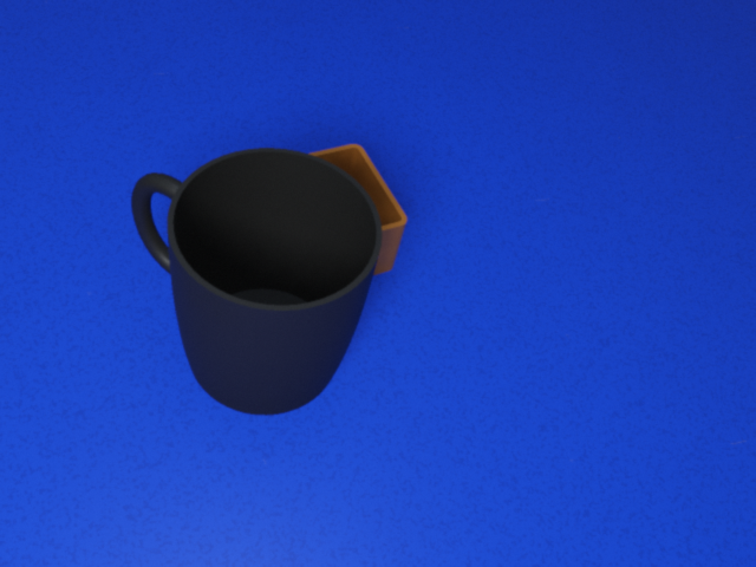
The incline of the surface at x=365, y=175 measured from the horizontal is 90 deg.
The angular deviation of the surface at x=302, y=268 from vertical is 6 deg.
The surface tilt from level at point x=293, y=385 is 85 deg.
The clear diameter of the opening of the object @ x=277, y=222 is 3.6 inches.
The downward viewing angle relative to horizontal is 52 deg.
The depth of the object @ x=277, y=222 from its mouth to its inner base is 4.1 inches.
